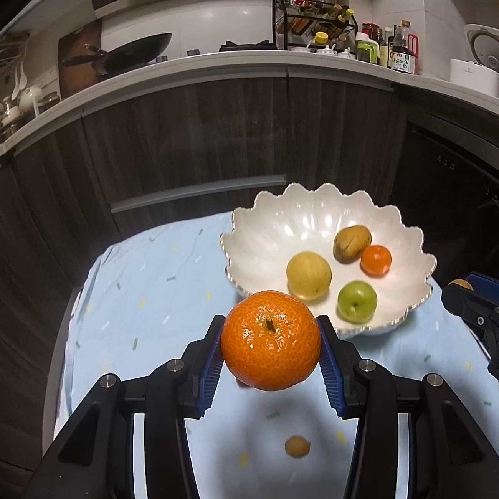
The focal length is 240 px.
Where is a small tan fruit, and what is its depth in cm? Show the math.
Pixel: (353, 240)
Opposite edges: (339, 231), (361, 252)
Apparent size = sqrt((361 - 339)**2 + (252 - 231)**2) = 30 px
Actual size ~ 4.5 cm
Distance from the camera = focal length * actual size / apparent size = 240 * 4.5 / 30 = 36.0 cm
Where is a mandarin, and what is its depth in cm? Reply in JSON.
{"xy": [270, 340], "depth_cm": 8.8}
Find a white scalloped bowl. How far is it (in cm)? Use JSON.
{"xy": [291, 222], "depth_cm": 39.2}
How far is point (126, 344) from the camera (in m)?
0.24
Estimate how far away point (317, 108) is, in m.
0.57
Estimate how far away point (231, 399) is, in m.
0.21
